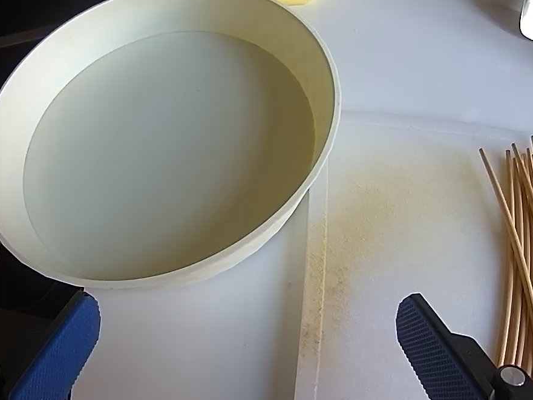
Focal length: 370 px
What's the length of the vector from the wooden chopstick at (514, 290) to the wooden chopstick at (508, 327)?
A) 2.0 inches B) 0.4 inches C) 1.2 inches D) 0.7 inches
C
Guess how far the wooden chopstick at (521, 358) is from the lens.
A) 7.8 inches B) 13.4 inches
A
